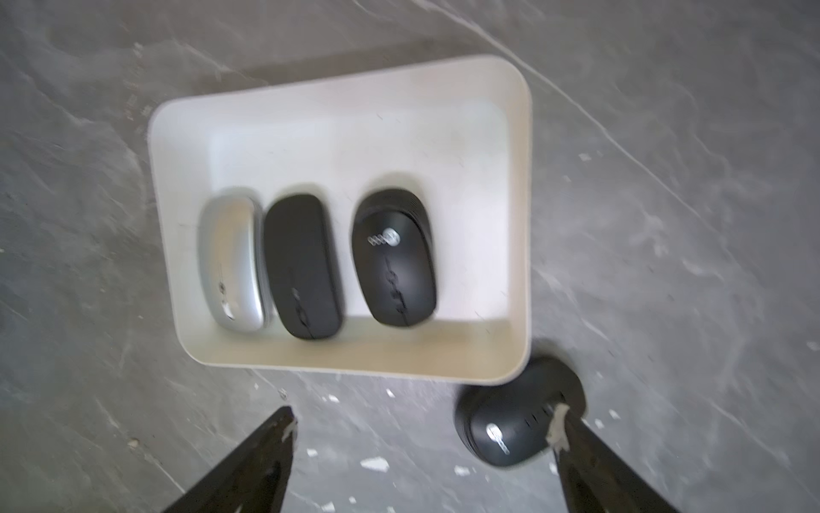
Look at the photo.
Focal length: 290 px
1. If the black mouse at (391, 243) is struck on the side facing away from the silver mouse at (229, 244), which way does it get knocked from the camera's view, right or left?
Left
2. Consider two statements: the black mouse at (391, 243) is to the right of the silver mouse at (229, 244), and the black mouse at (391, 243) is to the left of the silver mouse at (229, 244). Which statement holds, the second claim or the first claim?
The first claim
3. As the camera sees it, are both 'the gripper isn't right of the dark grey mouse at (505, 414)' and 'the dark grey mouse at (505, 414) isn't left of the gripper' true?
Yes
